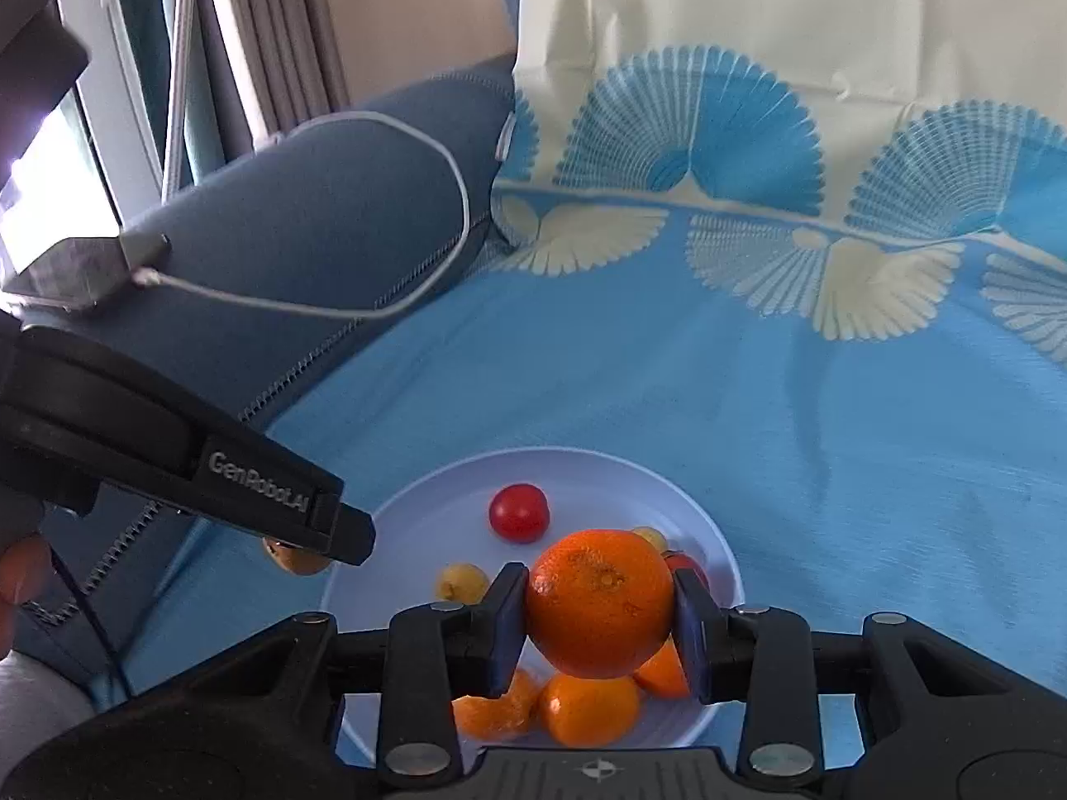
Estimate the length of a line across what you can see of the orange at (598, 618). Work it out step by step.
True size ≈ 3.2 cm
Edges: (596, 677), (602, 529)
Apparent size = √((602 − 596)² + (677 − 529)²) = 148 px
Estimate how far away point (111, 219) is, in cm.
79.8
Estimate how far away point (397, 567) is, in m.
0.300
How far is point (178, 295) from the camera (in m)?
0.305
